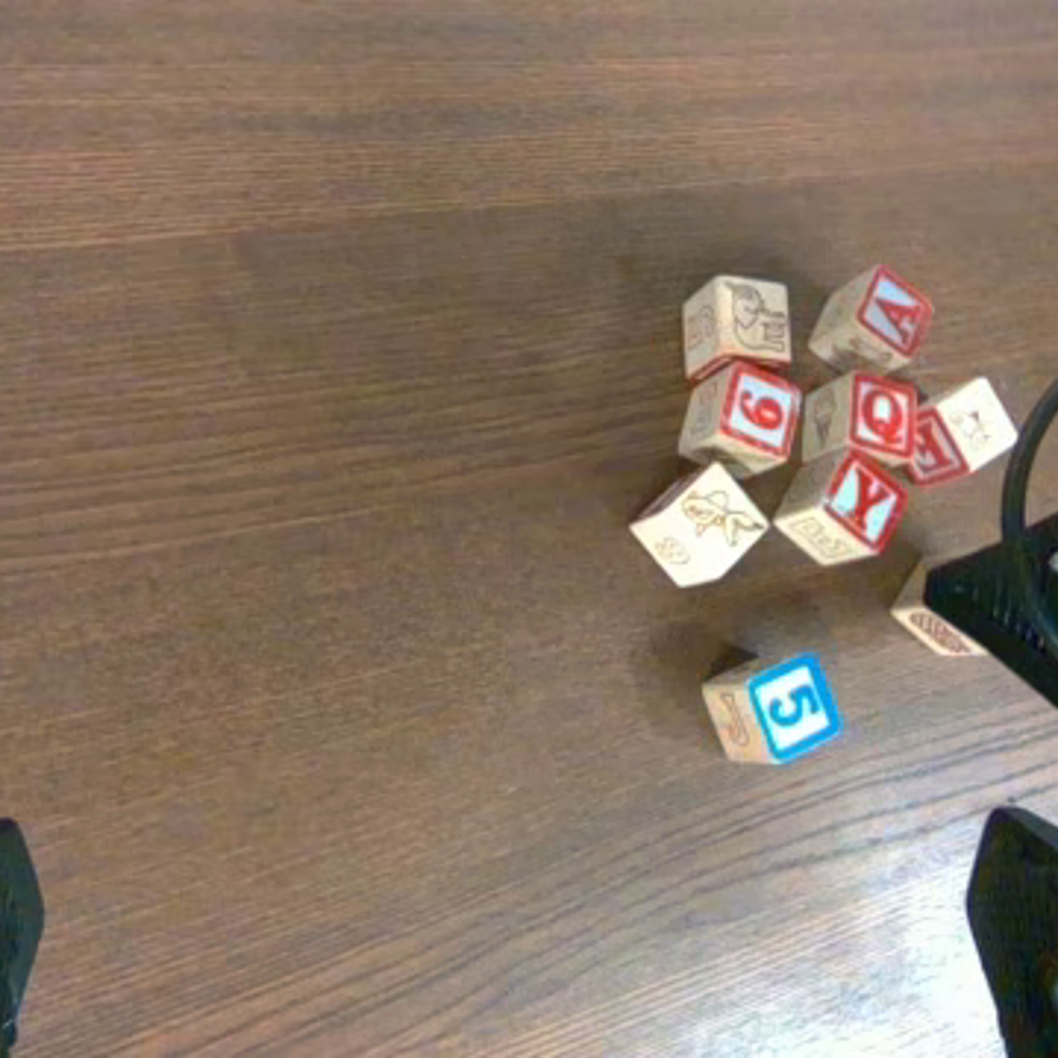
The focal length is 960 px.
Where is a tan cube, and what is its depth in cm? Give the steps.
Location: (700, 524)
Edge pixels: (658, 563), (741, 492)
Size in pixels = sqrt((741 - 658)^2 + (563 - 492)^2) = 109 px
True size: about 3.8 cm
Distance from the camera = focal length * true size / size in pixels = 960 * 3.8 / 109 = 33.5 cm
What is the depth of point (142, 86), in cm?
33.0
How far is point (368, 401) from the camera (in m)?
0.334
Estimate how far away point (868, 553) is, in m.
0.353
